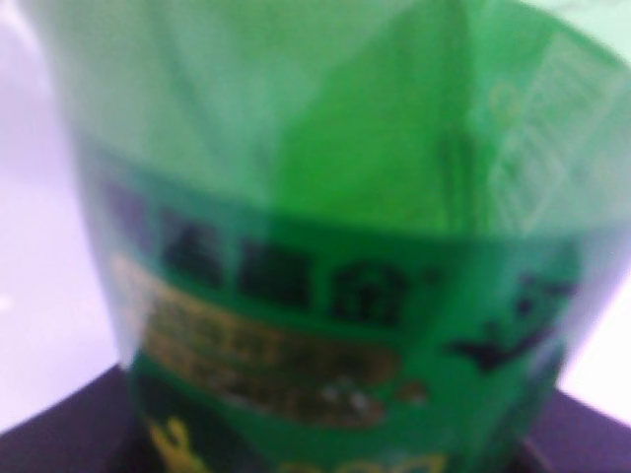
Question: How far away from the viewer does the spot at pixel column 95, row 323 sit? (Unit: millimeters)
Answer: Around 214 mm

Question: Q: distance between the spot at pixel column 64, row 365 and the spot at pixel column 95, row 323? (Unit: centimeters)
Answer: Around 2.0 cm

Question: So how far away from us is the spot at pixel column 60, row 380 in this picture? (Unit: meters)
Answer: Around 0.198 m

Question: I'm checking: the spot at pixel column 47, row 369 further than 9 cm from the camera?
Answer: Yep

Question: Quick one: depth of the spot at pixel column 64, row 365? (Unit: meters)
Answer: Around 0.200 m

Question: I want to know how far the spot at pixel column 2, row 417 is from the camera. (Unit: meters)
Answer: Around 0.179 m

